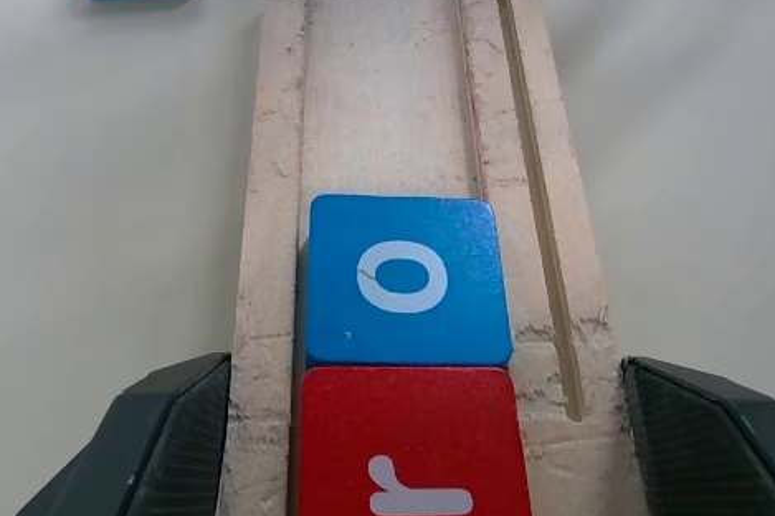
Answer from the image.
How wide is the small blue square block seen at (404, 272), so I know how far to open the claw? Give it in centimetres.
My estimate is 3.1 centimetres.
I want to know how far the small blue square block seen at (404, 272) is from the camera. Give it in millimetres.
Approximately 103 millimetres.
